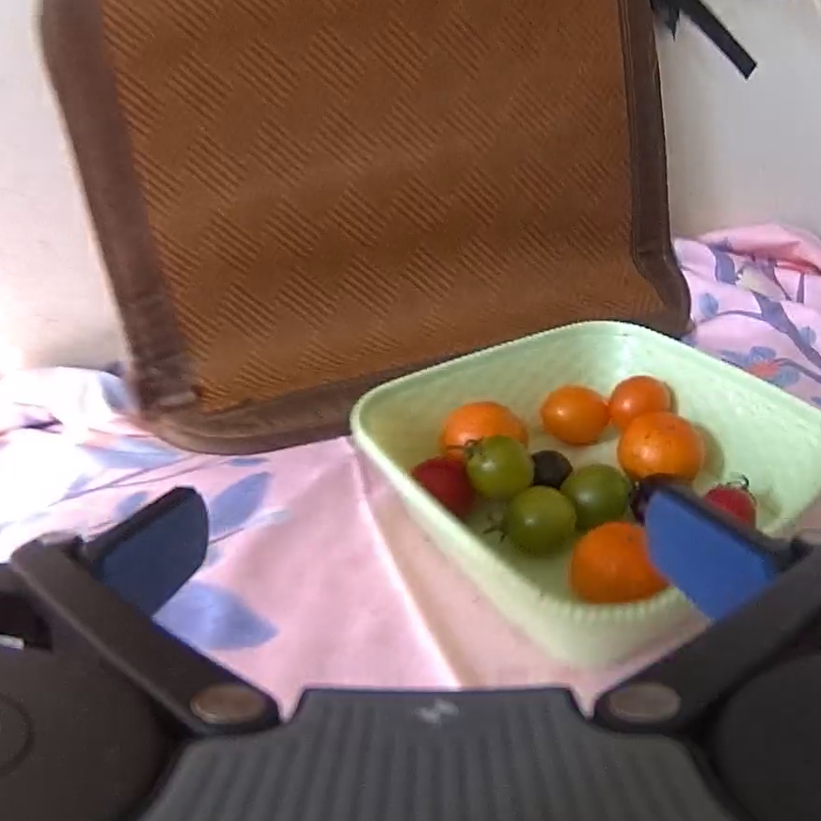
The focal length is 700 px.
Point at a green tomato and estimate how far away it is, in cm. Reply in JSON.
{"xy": [542, 517], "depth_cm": 26.8}
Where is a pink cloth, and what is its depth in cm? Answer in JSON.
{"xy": [323, 586], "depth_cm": 26.7}
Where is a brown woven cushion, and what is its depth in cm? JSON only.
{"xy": [359, 102], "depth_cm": 39.8}
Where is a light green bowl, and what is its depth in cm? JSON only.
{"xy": [766, 437], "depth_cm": 29.4}
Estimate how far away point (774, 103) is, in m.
0.518
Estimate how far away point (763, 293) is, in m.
0.479
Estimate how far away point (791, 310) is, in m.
0.464
